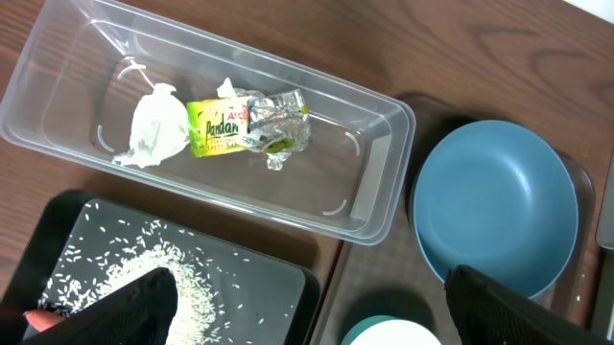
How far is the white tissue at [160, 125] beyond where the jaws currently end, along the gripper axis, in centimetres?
22.2 cm.
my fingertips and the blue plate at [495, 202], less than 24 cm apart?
No.
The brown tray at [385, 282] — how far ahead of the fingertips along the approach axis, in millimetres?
200 mm.
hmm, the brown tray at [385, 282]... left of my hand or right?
Right.
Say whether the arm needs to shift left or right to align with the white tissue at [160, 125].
Left.
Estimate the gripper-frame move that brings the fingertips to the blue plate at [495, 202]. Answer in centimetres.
23.5 cm right, 13.4 cm down, 26.4 cm forward.
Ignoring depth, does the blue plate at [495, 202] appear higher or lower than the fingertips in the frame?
Higher.
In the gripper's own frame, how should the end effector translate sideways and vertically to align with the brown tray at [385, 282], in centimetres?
8.9 cm right, 20.3 cm down.
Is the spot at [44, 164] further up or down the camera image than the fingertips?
Up.
